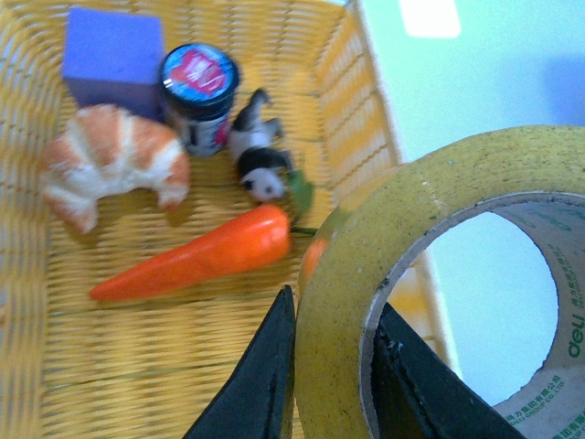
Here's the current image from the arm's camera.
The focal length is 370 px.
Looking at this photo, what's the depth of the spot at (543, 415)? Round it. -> 11 cm.
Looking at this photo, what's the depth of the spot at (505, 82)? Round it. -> 39 cm.
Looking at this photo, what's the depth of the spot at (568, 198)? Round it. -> 8 cm.
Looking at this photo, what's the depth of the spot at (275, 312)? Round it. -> 9 cm.
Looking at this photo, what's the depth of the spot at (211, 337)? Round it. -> 25 cm.
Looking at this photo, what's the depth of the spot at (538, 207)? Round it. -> 9 cm.
